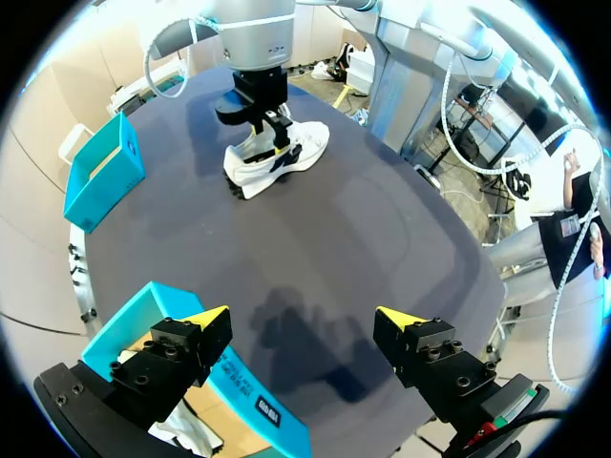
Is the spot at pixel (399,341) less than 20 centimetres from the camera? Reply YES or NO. YES
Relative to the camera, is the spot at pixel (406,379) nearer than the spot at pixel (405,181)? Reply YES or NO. YES
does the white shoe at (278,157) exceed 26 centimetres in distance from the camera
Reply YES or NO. YES
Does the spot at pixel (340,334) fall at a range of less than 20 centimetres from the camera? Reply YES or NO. NO
